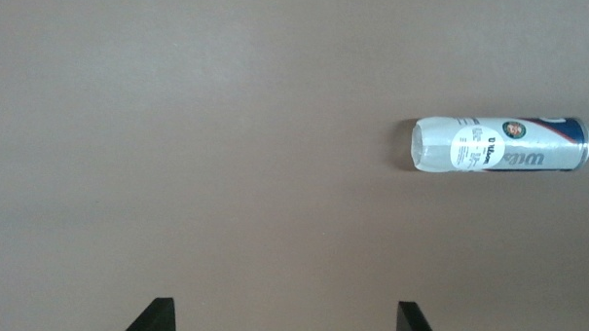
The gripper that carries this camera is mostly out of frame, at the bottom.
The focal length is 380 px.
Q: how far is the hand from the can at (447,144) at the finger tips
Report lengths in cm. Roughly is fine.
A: The can at (447,144) is 38 cm away.
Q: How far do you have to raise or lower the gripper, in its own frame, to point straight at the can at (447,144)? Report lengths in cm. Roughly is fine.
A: It's 8 cm up in the gripper's frame.
